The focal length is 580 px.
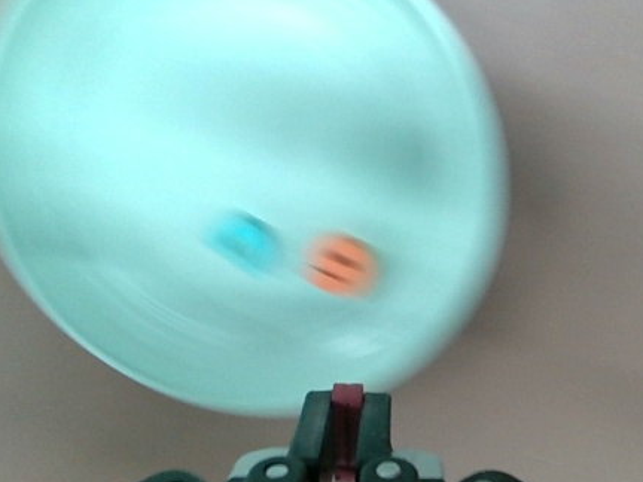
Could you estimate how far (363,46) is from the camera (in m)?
0.207

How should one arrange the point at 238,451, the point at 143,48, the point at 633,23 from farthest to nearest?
the point at 238,451
the point at 143,48
the point at 633,23

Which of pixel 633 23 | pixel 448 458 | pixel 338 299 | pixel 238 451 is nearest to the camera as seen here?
pixel 633 23

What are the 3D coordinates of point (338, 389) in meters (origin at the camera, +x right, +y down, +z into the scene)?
(0.005, 0.040, 0.160)

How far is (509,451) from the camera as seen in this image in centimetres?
27.0

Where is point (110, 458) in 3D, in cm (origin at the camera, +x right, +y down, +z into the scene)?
(-10.7, 11.2, 31.6)

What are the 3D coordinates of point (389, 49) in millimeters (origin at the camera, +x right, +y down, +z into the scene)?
(24, -69, 203)

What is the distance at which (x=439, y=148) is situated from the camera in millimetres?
211

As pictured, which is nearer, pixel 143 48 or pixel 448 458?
pixel 143 48

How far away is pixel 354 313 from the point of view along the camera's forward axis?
0.245 metres

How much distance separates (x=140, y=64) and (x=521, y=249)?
0.169 metres

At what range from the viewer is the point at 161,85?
0.230 meters

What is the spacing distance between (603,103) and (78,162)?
0.210 m

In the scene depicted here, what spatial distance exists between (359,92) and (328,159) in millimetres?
30

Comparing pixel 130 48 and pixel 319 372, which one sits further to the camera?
pixel 319 372

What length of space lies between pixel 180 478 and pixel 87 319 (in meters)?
0.155

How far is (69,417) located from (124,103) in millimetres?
169

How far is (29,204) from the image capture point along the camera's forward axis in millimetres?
243

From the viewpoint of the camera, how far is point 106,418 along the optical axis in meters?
0.306

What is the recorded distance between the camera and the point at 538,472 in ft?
0.894

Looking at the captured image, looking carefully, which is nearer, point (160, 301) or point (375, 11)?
point (375, 11)

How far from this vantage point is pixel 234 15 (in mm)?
212

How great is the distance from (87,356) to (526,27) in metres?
0.247
